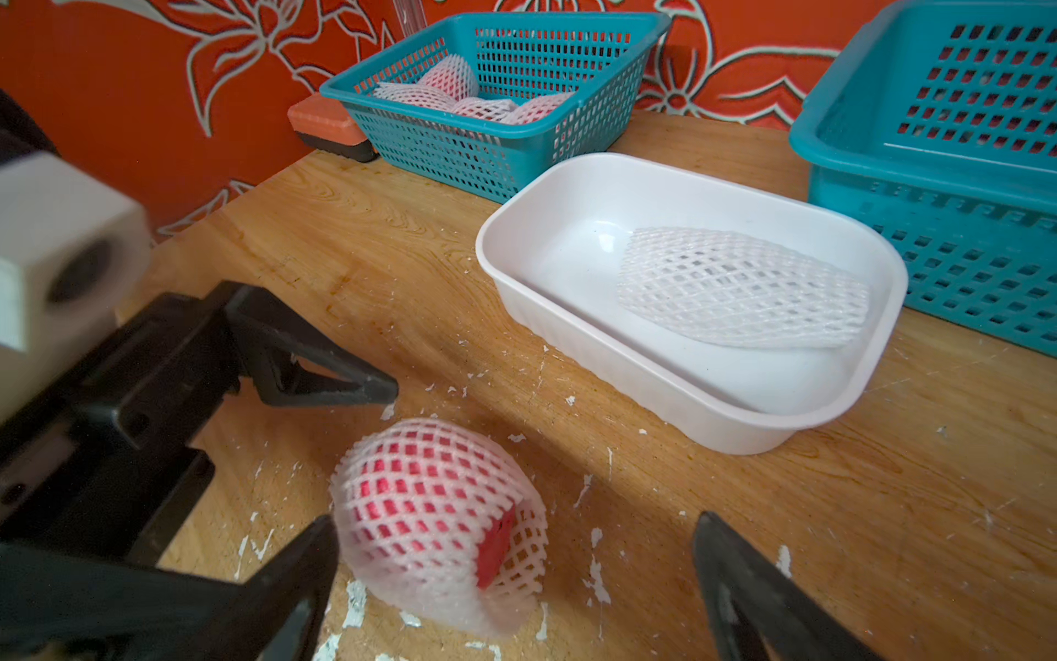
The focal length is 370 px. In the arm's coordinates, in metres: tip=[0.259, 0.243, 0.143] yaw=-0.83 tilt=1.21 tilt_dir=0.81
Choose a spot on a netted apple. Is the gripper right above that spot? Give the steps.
Netted apple: pixel (434, 515)
Spot straight below the gripper: (560, 609)
Error right in the picture ≈ -0.032 m
Error up in the picture ≈ 0.011 m
Picture right, in the arm's axes = (cos(yaw), sin(yaw)) = (cos(-0.83), sin(-0.83)) = (0.675, -0.738)
Picture up, in the arm's axes = (-sin(yaw), cos(yaw)) = (0.738, 0.675)
Move = error right * picture right + error up * picture up = -0.032 * (0.675, -0.738) + 0.011 * (0.738, 0.675) = (-0.013, 0.031) m
Goal = tip + move = (0.259, 0.243) + (-0.013, 0.031) = (0.246, 0.274) m
Distance to move = sqrt((-0.013)^2 + 0.031^2) = 0.034 m
Lined up (within 0.02 m)? 0.034 >= 0.02, so no
